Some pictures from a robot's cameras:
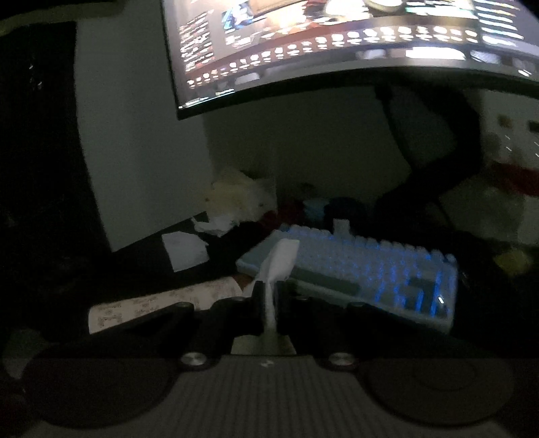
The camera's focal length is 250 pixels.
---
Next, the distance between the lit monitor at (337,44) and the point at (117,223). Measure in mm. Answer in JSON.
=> {"answer_mm": 1160}
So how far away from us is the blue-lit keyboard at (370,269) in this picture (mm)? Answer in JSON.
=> {"answer_mm": 302}
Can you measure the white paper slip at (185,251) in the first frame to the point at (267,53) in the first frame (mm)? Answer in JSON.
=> {"answer_mm": 337}
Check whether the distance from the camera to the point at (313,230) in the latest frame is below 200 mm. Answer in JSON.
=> {"answer": false}
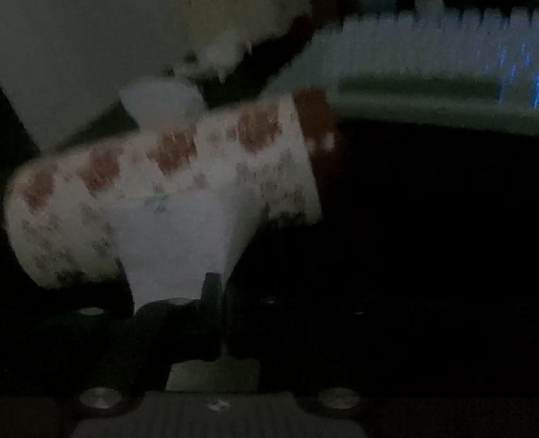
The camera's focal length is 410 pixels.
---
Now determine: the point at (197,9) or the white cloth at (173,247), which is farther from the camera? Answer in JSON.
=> {"answer": "point at (197,9)"}
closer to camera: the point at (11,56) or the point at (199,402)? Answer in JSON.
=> {"answer": "point at (199,402)"}
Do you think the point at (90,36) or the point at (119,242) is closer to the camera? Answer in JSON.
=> {"answer": "point at (119,242)"}
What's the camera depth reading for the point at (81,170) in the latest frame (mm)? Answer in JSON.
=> {"answer_mm": 178}
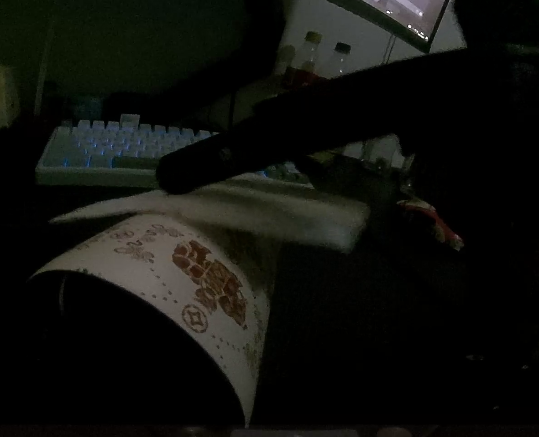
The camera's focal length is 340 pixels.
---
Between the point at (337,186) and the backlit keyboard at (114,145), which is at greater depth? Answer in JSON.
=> {"answer": "point at (337,186)"}
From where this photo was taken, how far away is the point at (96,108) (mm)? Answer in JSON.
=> {"answer_mm": 412}
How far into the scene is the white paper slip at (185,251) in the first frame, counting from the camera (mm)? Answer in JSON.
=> {"answer_mm": 422}
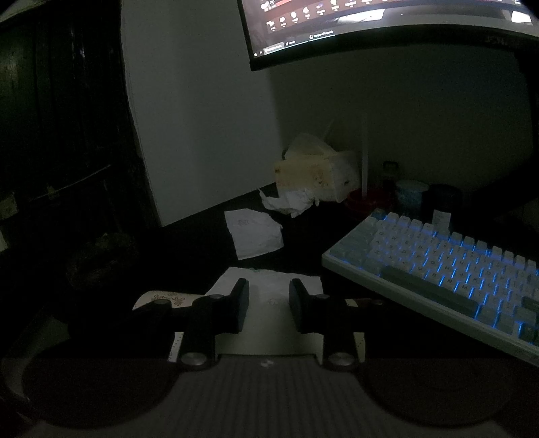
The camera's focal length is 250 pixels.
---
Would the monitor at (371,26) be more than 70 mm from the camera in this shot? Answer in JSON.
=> {"answer": true}
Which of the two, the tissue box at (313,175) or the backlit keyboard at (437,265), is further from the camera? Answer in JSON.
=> {"answer": "tissue box"}
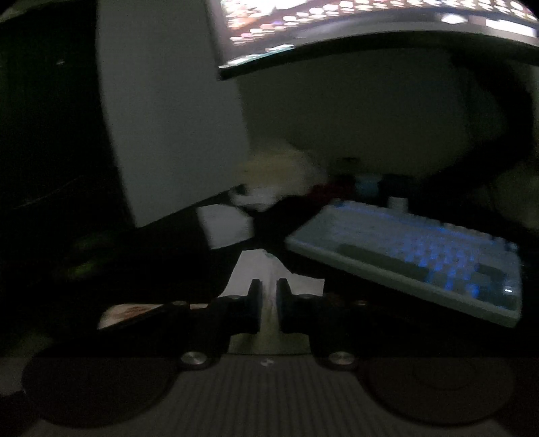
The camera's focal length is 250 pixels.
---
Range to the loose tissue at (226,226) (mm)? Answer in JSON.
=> {"answer_mm": 386}
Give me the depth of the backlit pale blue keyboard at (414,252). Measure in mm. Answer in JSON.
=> {"answer_mm": 259}
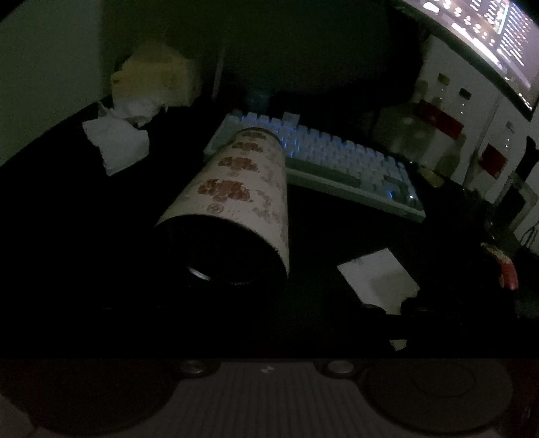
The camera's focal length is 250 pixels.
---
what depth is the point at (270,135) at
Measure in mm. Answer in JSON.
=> {"answer_mm": 230}
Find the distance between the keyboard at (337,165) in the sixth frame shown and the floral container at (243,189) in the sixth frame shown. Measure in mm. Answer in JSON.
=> {"answer_mm": 225}
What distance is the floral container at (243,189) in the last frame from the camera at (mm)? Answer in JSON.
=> {"answer_mm": 133}
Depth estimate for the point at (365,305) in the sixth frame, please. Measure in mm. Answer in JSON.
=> {"answer_mm": 197}
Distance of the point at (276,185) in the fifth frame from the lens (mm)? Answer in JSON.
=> {"answer_mm": 482}
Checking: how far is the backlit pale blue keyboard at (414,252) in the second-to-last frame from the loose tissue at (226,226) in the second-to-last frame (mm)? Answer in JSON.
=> {"answer_mm": 271}
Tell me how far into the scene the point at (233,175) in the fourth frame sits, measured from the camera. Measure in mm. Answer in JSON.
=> {"answer_mm": 884}
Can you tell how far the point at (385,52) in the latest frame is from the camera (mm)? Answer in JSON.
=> {"answer_mm": 374}
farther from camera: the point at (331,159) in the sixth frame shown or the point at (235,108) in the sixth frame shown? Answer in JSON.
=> {"answer": "point at (235,108) in the sixth frame shown"}
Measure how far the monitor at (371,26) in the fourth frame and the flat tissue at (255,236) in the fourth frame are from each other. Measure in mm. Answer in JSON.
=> {"answer_mm": 296}
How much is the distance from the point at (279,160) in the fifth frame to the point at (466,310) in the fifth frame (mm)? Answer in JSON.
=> {"answer_mm": 395}
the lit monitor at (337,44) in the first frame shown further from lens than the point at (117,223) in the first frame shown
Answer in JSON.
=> {"answer": false}
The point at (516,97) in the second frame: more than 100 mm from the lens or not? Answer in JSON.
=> {"answer": true}
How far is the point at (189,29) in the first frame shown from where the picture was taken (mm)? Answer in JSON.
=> {"answer_mm": 290}
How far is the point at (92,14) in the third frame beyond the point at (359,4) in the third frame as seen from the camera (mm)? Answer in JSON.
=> {"answer_mm": 67}
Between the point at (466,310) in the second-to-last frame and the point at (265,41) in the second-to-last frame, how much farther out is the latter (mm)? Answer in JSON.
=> {"answer_mm": 72}
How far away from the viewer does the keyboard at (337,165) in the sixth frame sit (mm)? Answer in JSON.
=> {"answer_mm": 319}
